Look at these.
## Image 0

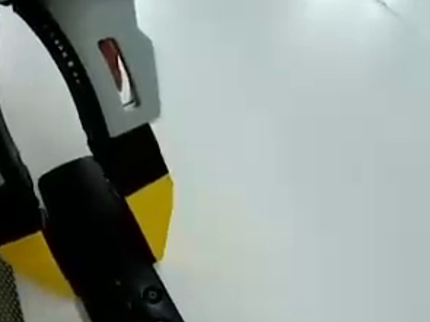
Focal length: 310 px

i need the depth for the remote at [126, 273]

12.7 cm

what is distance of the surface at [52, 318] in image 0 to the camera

12.0 cm

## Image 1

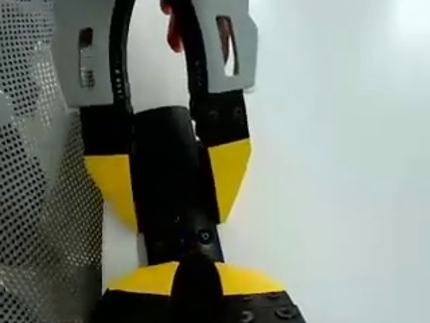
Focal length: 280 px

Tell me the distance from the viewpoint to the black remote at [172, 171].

14.7 cm

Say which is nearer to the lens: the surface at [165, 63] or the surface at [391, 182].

the surface at [391, 182]

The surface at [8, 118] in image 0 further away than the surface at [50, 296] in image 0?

yes

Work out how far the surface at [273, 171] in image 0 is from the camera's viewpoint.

19.0 cm

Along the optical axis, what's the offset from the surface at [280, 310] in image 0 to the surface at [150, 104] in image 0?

-3.2 cm

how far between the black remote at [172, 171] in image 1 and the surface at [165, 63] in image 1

11.0 cm

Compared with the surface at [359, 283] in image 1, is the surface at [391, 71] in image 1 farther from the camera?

yes

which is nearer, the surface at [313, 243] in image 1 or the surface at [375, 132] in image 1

the surface at [313, 243] in image 1

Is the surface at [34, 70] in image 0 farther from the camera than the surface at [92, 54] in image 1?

yes

